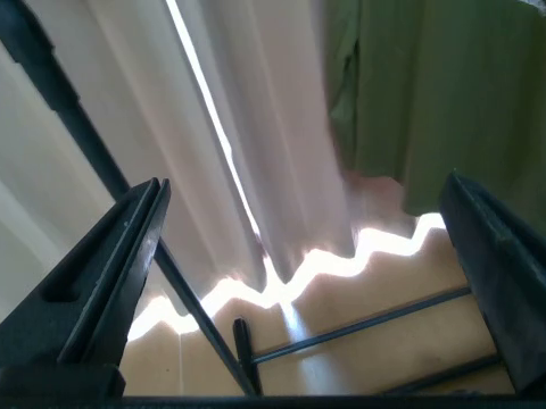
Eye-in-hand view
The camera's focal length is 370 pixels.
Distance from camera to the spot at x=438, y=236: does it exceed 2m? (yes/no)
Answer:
no
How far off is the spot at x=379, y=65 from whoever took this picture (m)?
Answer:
about 0.574m
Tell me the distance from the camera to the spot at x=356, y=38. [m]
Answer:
about 0.551m
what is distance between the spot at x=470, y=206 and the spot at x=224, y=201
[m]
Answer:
about 0.582m
